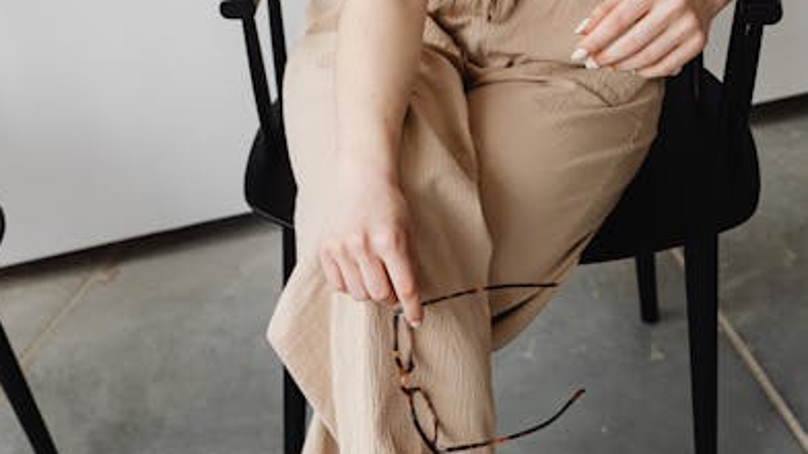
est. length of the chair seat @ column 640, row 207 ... 1.6 feet
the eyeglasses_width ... 0.5 feet
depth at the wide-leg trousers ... 5.9 feet
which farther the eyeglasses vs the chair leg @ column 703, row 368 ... the chair leg
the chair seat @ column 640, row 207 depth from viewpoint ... 6.3 feet
